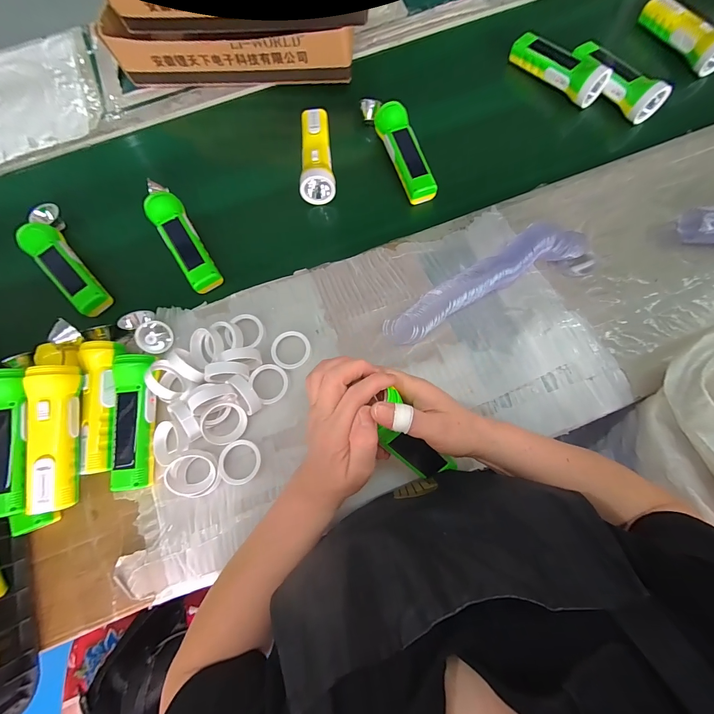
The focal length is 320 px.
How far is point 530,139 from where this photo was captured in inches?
23.00

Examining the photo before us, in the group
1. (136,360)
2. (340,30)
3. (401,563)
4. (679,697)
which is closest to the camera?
(679,697)

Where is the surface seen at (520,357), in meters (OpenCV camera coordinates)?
(0.219, 0.001, 0.432)

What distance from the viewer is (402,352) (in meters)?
0.444

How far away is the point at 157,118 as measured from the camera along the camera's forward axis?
1.747 feet

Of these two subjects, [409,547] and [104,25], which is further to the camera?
[104,25]

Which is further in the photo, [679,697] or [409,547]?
[409,547]

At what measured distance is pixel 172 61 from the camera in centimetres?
50.1

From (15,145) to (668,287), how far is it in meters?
1.012

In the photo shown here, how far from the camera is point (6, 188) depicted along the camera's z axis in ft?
1.657

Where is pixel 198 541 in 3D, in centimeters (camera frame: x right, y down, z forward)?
(-18.7, 21.7, 37.8)

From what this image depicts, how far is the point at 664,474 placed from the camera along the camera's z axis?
36.1cm

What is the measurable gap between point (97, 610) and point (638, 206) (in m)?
0.874

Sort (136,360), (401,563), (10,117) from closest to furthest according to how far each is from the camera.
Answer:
(401,563), (136,360), (10,117)

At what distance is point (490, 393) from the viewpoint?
1.394 ft

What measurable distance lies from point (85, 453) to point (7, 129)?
1.838 ft

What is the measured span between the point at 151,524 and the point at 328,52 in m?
0.699

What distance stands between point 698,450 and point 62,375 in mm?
726

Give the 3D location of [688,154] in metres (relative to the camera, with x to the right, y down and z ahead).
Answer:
(0.477, -0.291, 0.464)

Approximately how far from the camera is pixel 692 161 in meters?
0.462

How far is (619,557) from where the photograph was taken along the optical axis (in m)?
0.203

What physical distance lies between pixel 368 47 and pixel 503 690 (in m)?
0.782

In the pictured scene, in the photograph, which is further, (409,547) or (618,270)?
(618,270)
